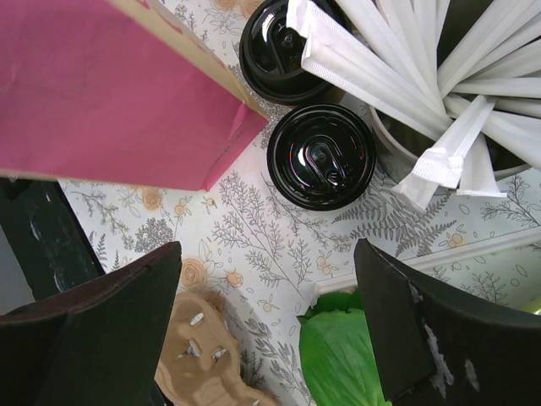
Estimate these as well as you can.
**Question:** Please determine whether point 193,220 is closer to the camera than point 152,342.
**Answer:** no

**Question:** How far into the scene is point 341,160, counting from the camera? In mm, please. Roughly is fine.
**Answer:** around 280 mm

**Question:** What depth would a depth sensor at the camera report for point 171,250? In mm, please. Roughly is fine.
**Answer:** around 134 mm

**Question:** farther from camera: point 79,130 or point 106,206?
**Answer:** point 106,206

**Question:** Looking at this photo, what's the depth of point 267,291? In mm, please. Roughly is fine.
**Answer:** around 353 mm

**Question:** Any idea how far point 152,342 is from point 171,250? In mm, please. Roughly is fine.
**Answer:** around 35 mm

